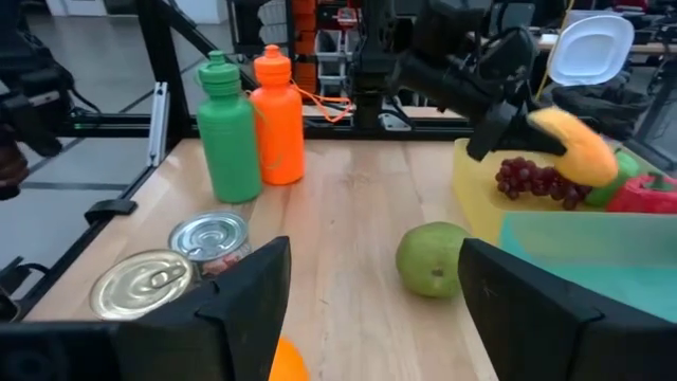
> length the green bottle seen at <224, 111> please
19.4 cm
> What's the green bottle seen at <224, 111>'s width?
6.8 cm
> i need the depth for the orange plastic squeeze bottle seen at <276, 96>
45.6 cm
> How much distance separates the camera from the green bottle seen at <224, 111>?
41.6 cm
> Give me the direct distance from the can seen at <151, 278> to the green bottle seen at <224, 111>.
20.8 cm
